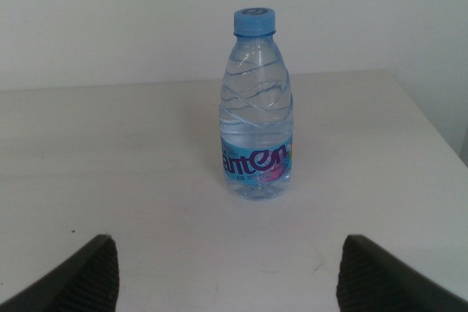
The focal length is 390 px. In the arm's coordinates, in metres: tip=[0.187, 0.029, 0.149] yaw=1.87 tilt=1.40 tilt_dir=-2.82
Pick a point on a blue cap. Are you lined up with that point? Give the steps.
Blue cap: at (254, 18)
Where the gripper would land if lowered vertically: below the image
Error right in the image ≈ 0.028 m
Error up in the image ≈ 0.206 m
Image right, in the arm's axes = (cos(yaw), sin(yaw)) = (cos(1.87), sin(1.87)) = (-0.295, 0.956)
Image up, in the arm's axes = (-sin(yaw), cos(yaw)) = (-0.956, -0.295)
Move = error right × image right + error up × image up = 0.028 × (-0.295, 0.956) + 0.206 × (-0.956, -0.295) = (-0.205, -0.034) m
Goal = tip + move = (0.187, 0.029) + (-0.205, -0.034) = (-0.018, -0.005) m
Length of the move = √((-0.205)² + (-0.034)²) = 0.208 m
Lined up (within 0.02 m)? 0.208 ≥ 0.02, so no
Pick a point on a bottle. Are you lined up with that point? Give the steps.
Bottle: at (256, 107)
Where the gripper would land if lowered vertically: below the image
Error right in the image ≈ 0.026 m
Error up in the image ≈ 0.203 m
Image right, in the arm's axes = (cos(yaw), sin(yaw)) = (cos(1.87), sin(1.87)) = (-0.295, 0.956)
Image up, in the arm's axes = (-sin(yaw), cos(yaw)) = (-0.956, -0.295)
Move = error right × image right + error up × image up = 0.026 × (-0.295, 0.956) + 0.203 × (-0.956, -0.295) = (-0.202, -0.035) m
Goal = tip + move = (0.187, 0.029) + (-0.202, -0.035) = (-0.015, -0.006) m
Length of the move = √((-0.202)² + (-0.035)²) = 0.205 m
Lined up (within 0.02 m)? 0.205 ≥ 0.02, so no
